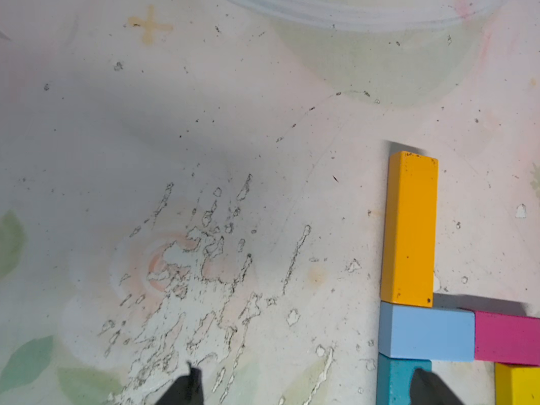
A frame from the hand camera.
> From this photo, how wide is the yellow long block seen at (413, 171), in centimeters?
3.3 centimeters
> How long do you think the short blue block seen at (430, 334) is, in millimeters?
63 millimeters
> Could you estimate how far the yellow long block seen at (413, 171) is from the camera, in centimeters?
21.9 centimeters
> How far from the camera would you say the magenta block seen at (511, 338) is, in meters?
0.224 meters
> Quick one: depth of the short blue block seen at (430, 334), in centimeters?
20.7 centimeters
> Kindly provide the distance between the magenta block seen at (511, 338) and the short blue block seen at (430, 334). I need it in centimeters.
6.3 centimeters
